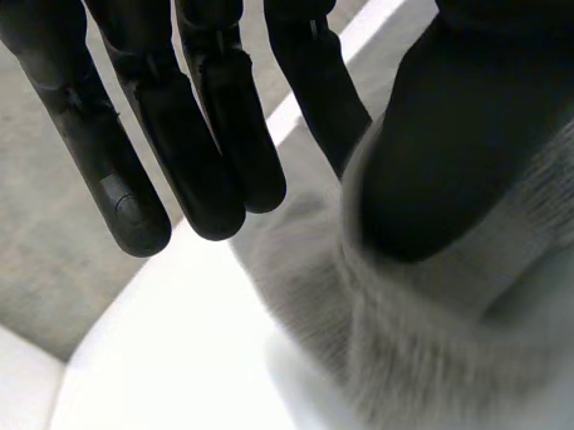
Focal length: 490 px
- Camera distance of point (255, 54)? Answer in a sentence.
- The range from the camera to point (255, 54) is 610 mm.
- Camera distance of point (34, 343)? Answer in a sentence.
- The range from the camera to point (34, 343) is 589 mm.
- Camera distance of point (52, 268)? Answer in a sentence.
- The range from the camera to point (52, 268) is 580 mm.
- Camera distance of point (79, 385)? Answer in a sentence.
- The range from the camera to point (79, 385) is 470 mm.
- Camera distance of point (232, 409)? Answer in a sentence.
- The range from the camera to point (232, 409) is 228 mm.
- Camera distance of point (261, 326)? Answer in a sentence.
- The range from the camera to point (261, 326) is 260 mm.
